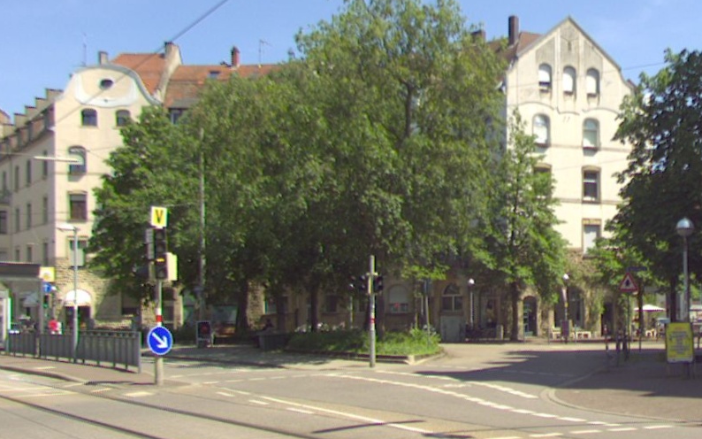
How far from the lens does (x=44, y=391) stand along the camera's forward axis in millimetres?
21650

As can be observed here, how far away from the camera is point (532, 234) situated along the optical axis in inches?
1915

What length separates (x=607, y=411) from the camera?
47.7ft

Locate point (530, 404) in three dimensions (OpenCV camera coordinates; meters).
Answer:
(3.38, 3.39, 16.27)

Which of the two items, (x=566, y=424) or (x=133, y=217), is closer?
(x=566, y=424)

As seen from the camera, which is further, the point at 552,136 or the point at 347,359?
the point at 552,136

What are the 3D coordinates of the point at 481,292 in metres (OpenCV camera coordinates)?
(7.85, 4.19, 52.49)

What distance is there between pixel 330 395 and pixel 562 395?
4.76 metres

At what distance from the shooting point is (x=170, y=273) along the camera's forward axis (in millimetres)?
48711

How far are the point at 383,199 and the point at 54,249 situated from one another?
47.9m

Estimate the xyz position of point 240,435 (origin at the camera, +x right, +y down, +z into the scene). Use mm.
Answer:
(-1407, 2747, 11772)

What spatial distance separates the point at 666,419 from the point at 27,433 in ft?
30.2

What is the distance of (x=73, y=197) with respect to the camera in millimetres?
71593

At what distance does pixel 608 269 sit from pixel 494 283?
634cm

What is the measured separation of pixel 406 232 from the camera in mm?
29970

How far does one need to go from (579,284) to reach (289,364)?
29.2 meters

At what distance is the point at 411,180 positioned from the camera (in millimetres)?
30118

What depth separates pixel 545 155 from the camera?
2247 inches

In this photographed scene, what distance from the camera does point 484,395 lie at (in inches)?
710

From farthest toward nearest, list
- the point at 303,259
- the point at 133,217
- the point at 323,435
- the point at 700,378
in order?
the point at 133,217, the point at 303,259, the point at 700,378, the point at 323,435

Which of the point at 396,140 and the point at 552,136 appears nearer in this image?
the point at 396,140

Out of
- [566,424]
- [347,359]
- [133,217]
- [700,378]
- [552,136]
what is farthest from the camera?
[552,136]

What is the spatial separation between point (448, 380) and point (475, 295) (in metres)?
29.7
